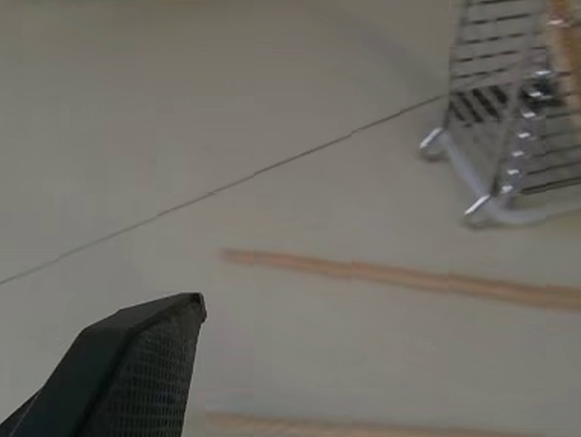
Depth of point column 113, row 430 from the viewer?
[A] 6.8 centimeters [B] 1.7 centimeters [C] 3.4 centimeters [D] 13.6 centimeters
[A] 6.8 centimeters

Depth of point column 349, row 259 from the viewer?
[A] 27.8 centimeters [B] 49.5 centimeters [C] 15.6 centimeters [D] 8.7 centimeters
[A] 27.8 centimeters

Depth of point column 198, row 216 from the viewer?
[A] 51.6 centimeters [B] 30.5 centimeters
[B] 30.5 centimeters

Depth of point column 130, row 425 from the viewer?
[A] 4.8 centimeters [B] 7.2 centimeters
[B] 7.2 centimeters

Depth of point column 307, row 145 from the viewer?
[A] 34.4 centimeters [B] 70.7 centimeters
[A] 34.4 centimeters

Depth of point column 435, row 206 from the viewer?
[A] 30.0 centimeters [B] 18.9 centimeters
[A] 30.0 centimeters

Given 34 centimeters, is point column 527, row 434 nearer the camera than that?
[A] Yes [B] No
[A] Yes

